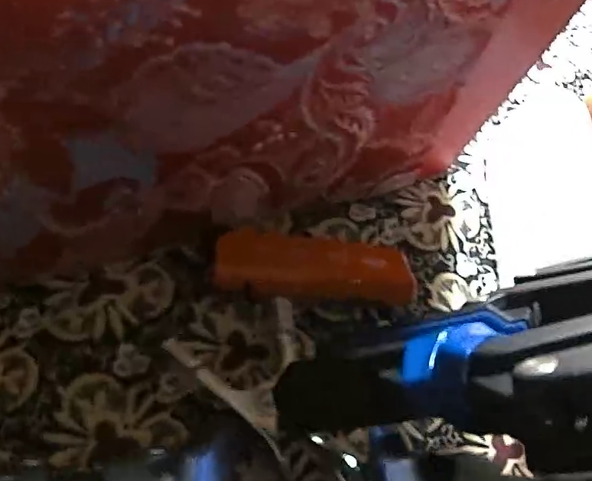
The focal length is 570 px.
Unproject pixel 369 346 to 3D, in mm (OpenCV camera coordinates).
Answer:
(16, 23, 119)

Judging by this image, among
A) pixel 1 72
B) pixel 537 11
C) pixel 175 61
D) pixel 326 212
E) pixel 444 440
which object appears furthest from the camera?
pixel 326 212

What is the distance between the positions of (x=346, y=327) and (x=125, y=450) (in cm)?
8.2

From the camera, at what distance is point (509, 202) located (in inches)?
9.50

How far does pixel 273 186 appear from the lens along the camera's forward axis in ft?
0.59

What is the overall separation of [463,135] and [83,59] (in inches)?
6.04

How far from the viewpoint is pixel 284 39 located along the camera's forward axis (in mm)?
122

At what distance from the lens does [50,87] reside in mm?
102

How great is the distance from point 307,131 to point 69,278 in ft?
0.27

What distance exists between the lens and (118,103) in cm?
11.6

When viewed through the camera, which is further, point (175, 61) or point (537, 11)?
point (537, 11)

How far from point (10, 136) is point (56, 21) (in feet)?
0.10

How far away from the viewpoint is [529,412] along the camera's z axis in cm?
8.0

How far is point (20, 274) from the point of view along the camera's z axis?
0.495 feet

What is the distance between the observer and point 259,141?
15.5cm

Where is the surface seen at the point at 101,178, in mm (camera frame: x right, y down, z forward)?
(-48, -16, 135)

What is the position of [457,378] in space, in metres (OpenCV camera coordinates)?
(0.030, 0.025, 0.099)

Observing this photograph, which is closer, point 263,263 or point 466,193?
point 263,263

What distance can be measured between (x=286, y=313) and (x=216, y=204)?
0.04 m

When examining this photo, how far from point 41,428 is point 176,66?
0.331ft

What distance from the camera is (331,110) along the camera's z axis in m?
0.16

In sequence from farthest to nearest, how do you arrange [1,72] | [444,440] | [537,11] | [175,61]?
[444,440] → [537,11] → [175,61] → [1,72]

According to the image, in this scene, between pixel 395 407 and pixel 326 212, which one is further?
pixel 326 212
